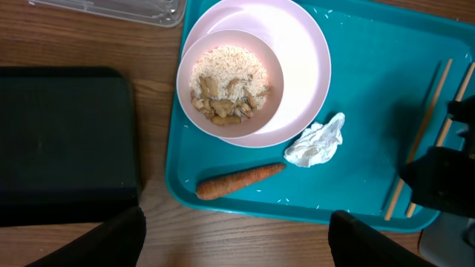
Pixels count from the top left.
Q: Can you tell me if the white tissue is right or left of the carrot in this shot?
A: right
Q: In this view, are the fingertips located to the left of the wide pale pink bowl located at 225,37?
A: no
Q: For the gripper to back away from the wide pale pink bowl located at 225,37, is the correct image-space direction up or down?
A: down
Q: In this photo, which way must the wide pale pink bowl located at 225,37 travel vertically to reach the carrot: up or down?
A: down
